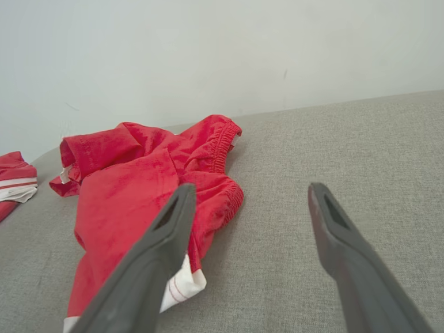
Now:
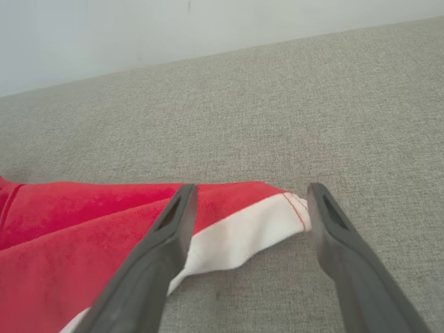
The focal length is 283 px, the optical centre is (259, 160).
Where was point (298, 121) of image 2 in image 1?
[381, 148]
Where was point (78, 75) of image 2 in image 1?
[192, 120]
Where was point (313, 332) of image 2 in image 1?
[399, 267]
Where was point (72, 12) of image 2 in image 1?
[200, 74]
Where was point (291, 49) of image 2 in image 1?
[371, 103]
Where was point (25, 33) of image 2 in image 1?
[163, 87]
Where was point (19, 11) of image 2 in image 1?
[163, 72]
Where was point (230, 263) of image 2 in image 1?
hidden
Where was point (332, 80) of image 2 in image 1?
[406, 123]
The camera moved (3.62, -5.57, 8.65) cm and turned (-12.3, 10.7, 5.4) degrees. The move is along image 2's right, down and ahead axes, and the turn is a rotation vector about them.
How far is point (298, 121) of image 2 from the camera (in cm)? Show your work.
Match in image 1: (381, 148)
Lens distortion: small
Corrected for the turn = (381, 148) rotated by (12.3, -10.7, -5.4) degrees = (321, 79)
Shift in y = 79 - 121 = -42 px
Pixels from centre = 79 - 160 = -81 px
Depth = (focal length · move down - pixels from centre · move ahead) / shift = (283 · (-5.57) - (-81) · 8.65) / (-42) = (-1576.31 - (-700.65)) / (-42) = -875.66 / (-42) = 20.8 cm
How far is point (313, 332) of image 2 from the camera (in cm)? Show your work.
Match in image 1: (399, 267)
Lens distortion: small
Corrected for the turn = (399, 267) rotated by (12.3, -10.7, -5.4) degrees = (339, 187)
Shift in y = 187 - 332 = -145 px
Pixels from centre = 187 - 160 = 27 px
Depth = (focal length · move down - pixels from centre · move ahead) / shift = (283 · (-5.57) - 27 · 8.65) / (-145) = (-1576.31 - 233.55) / (-145) = -1809.86 / (-145) = 12.5 cm
